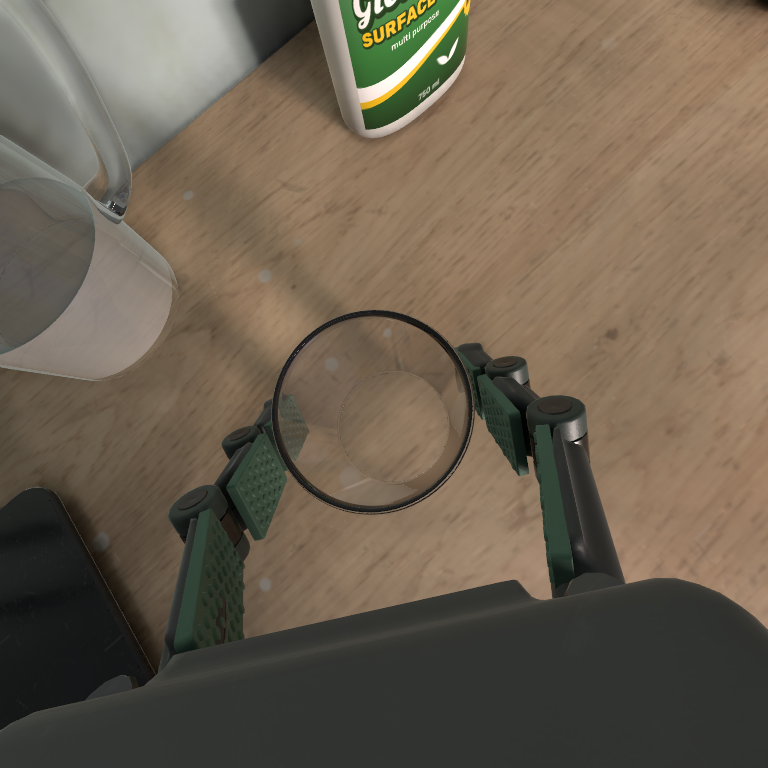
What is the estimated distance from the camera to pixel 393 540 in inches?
8.52

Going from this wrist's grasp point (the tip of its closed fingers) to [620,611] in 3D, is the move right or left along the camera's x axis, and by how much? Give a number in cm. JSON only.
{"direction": "right", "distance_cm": 2.8}

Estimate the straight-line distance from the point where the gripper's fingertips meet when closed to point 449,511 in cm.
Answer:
8.9

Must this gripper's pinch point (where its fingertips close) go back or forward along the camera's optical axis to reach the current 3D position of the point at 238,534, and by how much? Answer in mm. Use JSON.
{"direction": "back", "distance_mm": 50}

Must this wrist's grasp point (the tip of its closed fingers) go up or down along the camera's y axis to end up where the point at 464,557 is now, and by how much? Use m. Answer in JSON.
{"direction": "down", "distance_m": 0.089}

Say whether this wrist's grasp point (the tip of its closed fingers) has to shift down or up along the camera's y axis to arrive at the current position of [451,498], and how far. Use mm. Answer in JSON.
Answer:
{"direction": "down", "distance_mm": 57}

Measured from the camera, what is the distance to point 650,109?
0.25 metres

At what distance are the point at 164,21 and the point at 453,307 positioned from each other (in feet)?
0.93

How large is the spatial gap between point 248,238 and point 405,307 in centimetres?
13.3

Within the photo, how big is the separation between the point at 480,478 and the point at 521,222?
0.17 metres

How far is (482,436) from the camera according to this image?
0.22 m

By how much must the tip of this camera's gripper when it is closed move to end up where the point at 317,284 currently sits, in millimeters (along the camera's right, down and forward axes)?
(-44, -81, 88)

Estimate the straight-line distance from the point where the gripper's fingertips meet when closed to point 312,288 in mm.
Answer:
127

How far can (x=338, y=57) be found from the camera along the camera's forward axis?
221 millimetres

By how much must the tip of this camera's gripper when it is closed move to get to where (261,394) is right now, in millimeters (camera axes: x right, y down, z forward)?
(-79, -4, 77)

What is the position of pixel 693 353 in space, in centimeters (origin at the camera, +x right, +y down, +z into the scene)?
(18.2, -1.8, 21.5)

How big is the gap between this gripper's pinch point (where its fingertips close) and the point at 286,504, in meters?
0.10

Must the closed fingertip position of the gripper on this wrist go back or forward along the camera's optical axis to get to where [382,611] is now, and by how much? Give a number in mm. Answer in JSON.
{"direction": "back", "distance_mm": 119}

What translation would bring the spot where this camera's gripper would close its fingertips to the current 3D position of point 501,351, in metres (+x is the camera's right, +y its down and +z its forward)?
(0.077, -0.031, 0.061)

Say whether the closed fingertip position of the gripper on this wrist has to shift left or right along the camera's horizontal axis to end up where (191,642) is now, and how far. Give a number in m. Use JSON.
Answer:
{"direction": "left", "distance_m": 0.034}
